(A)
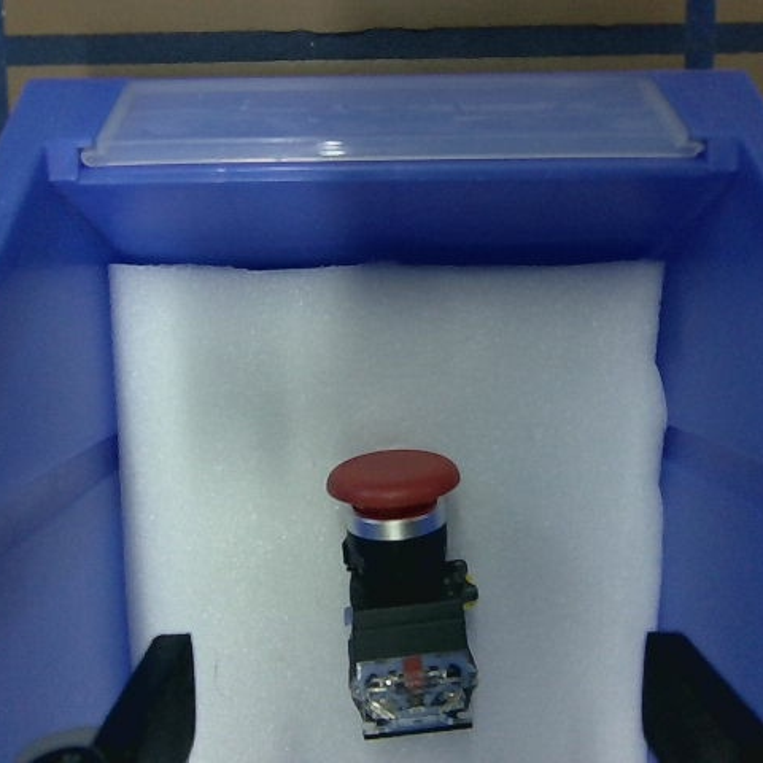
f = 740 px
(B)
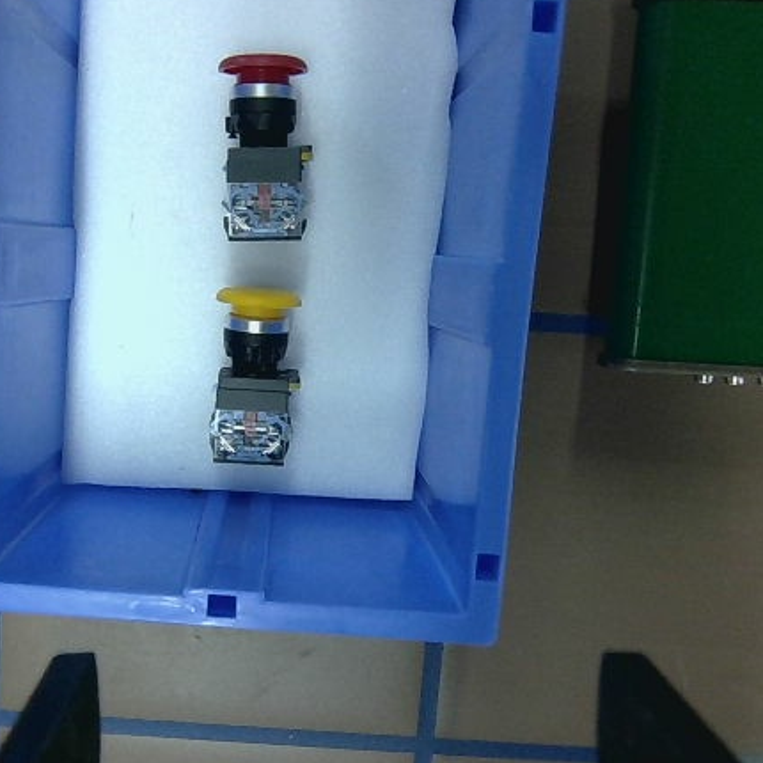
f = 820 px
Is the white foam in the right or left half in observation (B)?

left

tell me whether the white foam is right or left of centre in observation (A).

left

